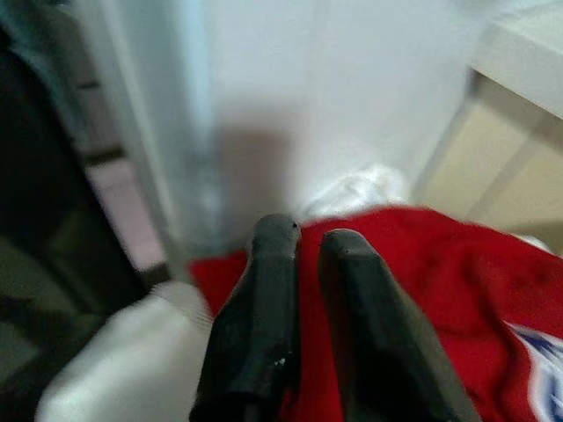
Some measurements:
- The spot at x=456, y=153: more than 70cm from the lens or not?
- No.
- The spot at x=432, y=105: more than 60cm from the lens or not?
- No.
- The spot at x=292, y=58: more than 8cm from the lens or not?
- Yes.
- The spot at x=175, y=125: more than 7cm from the lens or not?
- Yes.
- The spot at x=285, y=122: more than 30cm from the lens or not?
- No.
- The spot at x=64, y=389: more than 10cm from the lens or not?
- Yes.
- If you stretched a string from the spot at x=432, y=105 straight to the spot at x=201, y=174, how long would it be?
- Looks like 18cm.
